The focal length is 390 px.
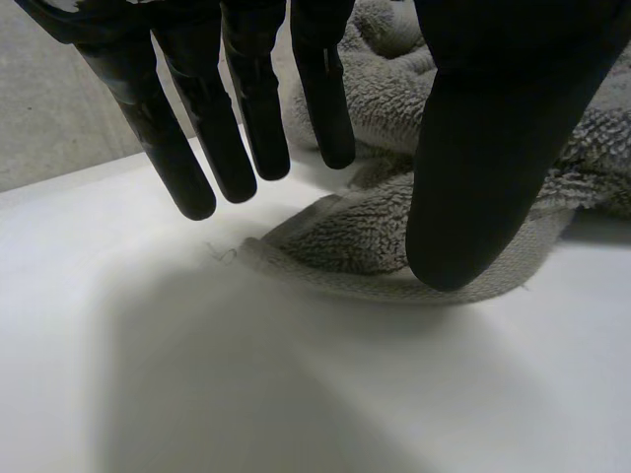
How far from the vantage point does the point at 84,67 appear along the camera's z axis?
501 millimetres

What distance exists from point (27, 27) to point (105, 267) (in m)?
0.444

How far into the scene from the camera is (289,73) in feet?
2.207

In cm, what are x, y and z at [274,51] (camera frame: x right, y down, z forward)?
(-7.0, -31.5, 64.5)

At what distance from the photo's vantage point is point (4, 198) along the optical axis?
434mm

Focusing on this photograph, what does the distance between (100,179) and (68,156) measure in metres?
0.137

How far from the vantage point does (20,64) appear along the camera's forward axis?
1.519 feet

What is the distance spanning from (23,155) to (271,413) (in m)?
0.545

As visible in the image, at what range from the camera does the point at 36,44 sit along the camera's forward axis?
0.468 metres

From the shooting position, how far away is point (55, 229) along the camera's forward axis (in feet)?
0.913

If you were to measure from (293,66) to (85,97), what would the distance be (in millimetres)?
332

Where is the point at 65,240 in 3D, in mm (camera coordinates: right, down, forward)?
(-162, 1, 247)

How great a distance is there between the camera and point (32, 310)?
6.55 inches

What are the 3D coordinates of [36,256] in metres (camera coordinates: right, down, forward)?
(-0.167, 0.010, 0.229)

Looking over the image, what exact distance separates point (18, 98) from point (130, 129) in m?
0.129

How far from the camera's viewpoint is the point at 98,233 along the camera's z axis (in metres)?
0.250

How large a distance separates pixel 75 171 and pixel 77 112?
0.078 m

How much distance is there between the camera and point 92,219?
0.285 m
